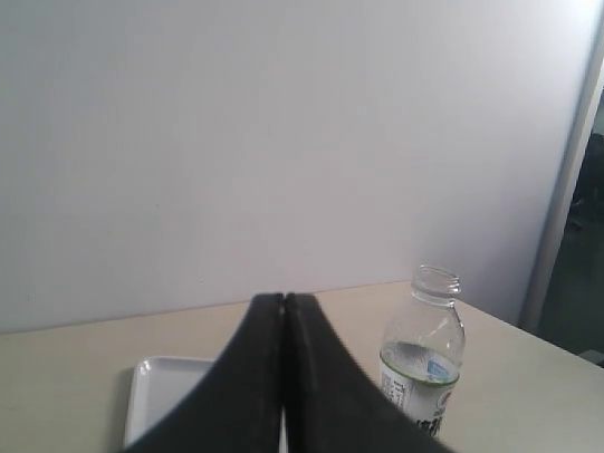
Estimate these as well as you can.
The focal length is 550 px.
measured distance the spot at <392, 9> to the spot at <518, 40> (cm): 37
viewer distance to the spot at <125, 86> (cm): 65
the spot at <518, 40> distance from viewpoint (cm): 110
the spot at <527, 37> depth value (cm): 112
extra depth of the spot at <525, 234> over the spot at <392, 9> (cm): 54
